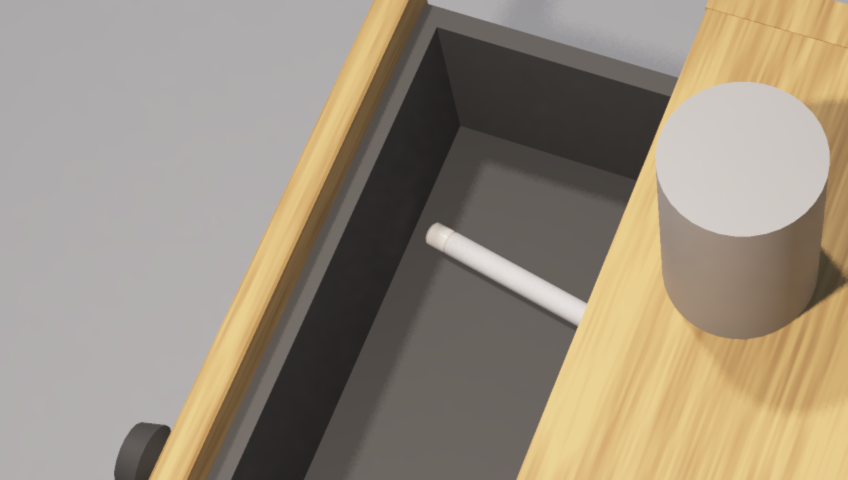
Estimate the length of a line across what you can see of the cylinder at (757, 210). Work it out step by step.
Actual size ~ 4.8 cm
Edge pixels: (658, 210), (824, 210)
Apparent size = 824 - 658 = 166 px
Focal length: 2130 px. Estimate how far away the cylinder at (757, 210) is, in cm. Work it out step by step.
Depth = focal length * actual size / apparent size = 2130 * 4.8 / 166 = 61.6 cm
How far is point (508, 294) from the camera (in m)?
0.812
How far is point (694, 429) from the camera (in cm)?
66.1
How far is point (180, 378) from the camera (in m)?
1.092
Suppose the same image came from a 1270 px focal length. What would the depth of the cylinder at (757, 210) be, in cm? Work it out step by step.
Depth = focal length * actual size / apparent size = 1270 * 4.8 / 166 = 36.7 cm
